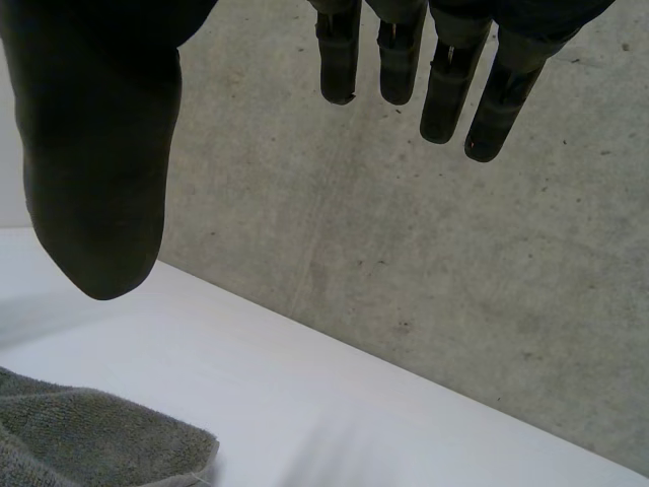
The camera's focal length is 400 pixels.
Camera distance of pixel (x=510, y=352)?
Around 65.8 cm
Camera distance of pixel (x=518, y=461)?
Around 55.0 cm
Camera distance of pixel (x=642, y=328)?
Around 59.7 cm
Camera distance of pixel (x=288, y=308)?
Around 77.9 cm
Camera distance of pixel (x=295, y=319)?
Around 77.5 cm
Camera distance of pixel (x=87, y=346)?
Around 49.6 cm
